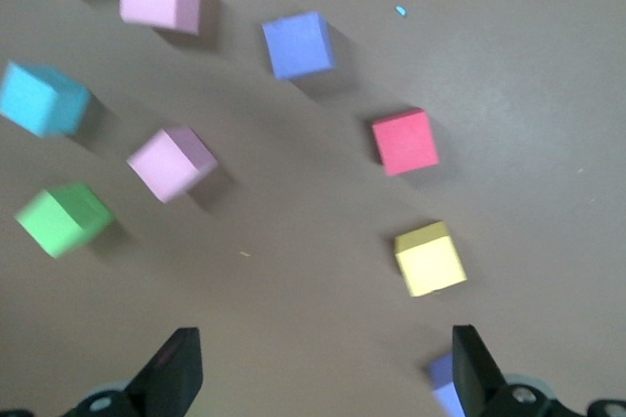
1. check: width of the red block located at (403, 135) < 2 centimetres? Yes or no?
no
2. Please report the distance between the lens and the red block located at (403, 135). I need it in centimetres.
about 46.8 centimetres
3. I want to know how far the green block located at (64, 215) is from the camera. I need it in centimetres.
about 51.6 centimetres
